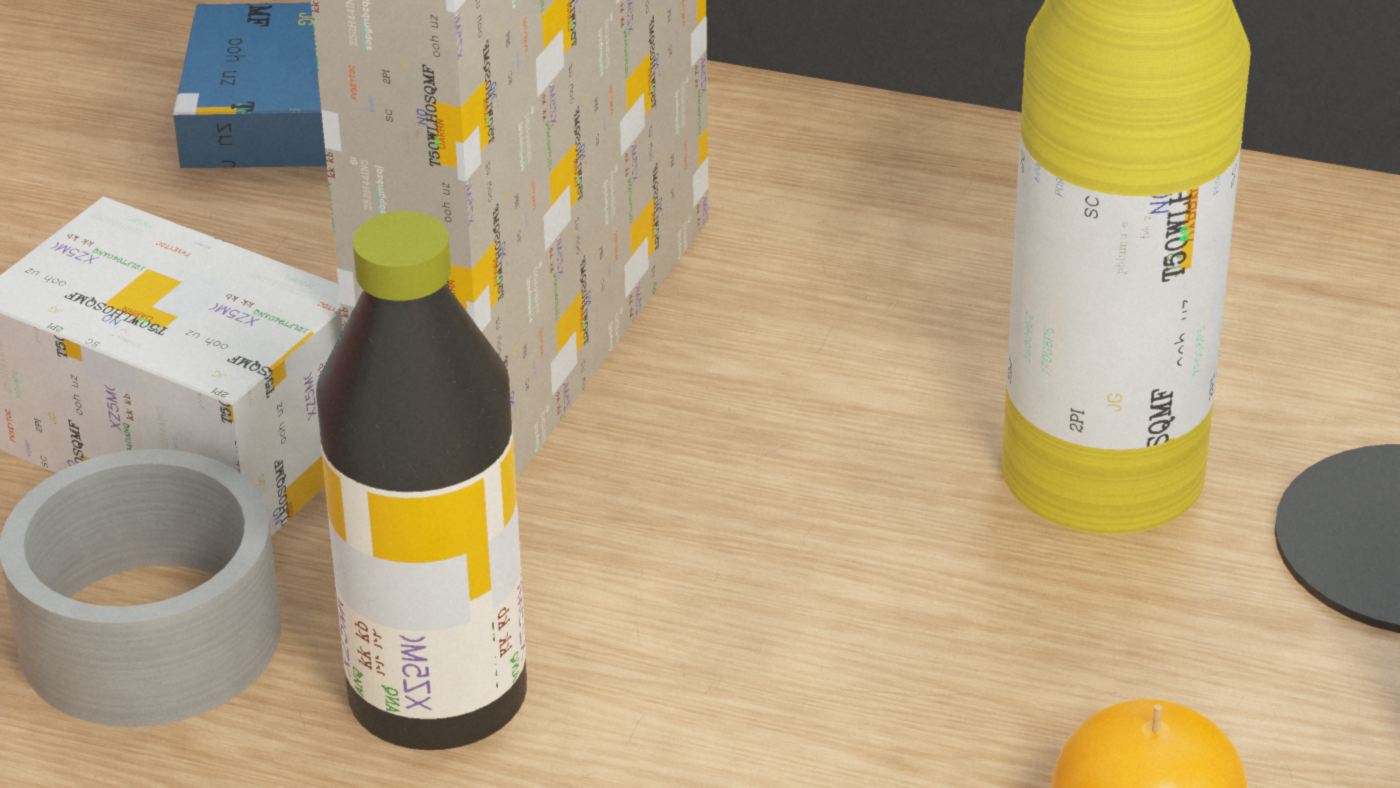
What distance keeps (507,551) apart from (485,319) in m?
0.112

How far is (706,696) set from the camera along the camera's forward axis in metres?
1.156

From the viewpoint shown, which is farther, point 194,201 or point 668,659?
point 194,201

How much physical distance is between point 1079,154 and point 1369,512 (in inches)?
7.73

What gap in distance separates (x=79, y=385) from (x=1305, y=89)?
0.630m

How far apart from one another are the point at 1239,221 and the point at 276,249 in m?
0.396

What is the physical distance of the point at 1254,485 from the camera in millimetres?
1242

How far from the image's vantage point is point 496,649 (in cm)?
112.2

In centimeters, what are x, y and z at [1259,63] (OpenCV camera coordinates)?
(26.1, -15.4, 156.0)

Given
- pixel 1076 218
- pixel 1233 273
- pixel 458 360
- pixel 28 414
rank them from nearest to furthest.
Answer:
1. pixel 458 360
2. pixel 1076 218
3. pixel 28 414
4. pixel 1233 273

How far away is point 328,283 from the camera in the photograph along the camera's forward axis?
1228 mm

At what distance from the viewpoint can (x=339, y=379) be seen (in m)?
1.061

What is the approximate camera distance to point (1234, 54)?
1.118 m

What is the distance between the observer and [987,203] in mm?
1388

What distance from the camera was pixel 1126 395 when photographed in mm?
1181

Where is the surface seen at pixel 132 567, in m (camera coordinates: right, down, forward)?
(-0.206, 0.063, 1.211)

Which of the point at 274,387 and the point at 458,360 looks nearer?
the point at 458,360
